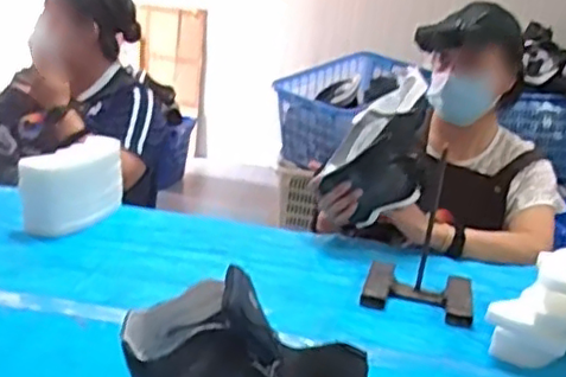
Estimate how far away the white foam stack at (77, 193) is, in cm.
130.6
